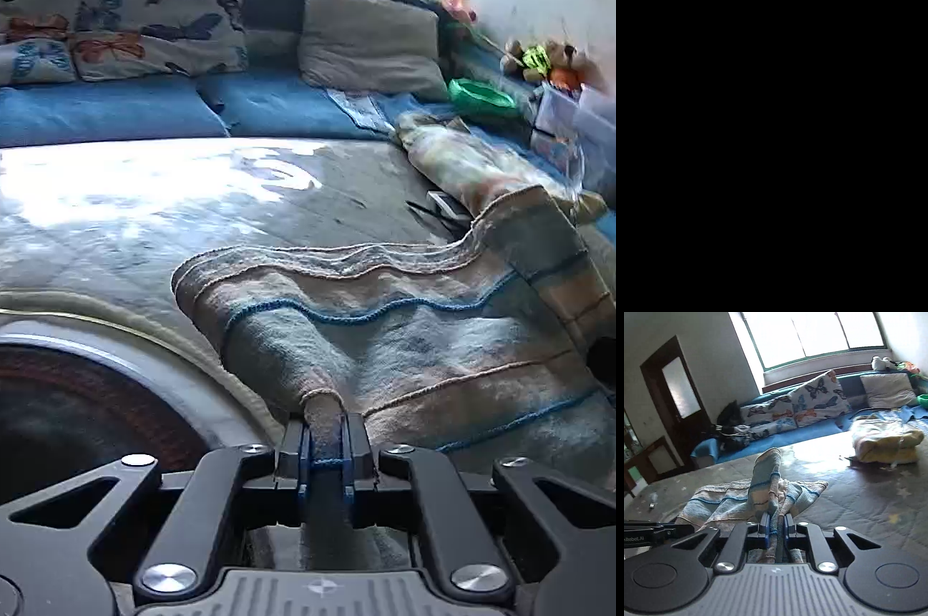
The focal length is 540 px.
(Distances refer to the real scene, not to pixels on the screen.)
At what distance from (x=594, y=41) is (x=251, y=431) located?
209.3cm

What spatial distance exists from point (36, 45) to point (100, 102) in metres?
0.351

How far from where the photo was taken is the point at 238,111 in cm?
140.0

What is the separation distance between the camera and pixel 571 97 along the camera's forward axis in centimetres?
158.2

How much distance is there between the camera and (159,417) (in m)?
0.251

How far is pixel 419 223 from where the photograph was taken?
1.508 feet

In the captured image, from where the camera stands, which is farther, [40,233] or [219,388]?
[40,233]

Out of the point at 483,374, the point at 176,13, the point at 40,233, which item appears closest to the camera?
the point at 483,374

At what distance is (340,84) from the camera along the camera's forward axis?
5.806ft

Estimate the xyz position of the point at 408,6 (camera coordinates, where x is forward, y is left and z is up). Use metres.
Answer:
(1.865, -0.393, 1.196)

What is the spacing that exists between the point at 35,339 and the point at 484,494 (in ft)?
0.828

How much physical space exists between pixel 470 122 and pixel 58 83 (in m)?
1.375

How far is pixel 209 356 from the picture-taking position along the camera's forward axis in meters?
0.284

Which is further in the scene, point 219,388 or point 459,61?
point 459,61

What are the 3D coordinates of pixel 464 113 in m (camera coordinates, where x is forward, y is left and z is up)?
(1.774, -0.555, 0.698)

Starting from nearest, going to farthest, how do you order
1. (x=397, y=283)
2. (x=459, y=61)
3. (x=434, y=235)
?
(x=397, y=283) → (x=434, y=235) → (x=459, y=61)

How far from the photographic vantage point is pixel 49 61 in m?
1.318

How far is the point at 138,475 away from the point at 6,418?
179mm

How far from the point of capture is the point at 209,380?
27.6cm

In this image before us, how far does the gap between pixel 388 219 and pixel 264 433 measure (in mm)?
254

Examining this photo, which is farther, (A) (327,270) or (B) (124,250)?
(B) (124,250)

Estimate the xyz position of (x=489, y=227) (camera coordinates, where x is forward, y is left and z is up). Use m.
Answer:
(0.233, -0.082, 0.037)

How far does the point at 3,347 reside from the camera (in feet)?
0.845
